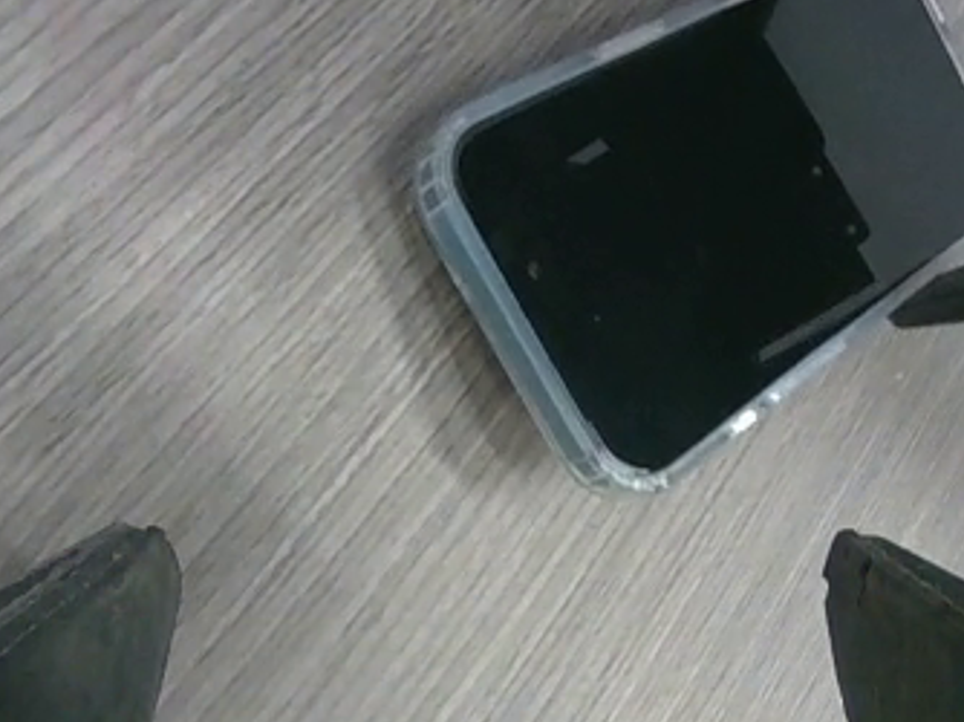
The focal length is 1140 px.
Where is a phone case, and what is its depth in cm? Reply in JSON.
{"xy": [466, 252], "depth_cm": 18.4}
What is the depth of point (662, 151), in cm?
20.9
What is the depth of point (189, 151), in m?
0.176
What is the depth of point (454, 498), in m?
0.208
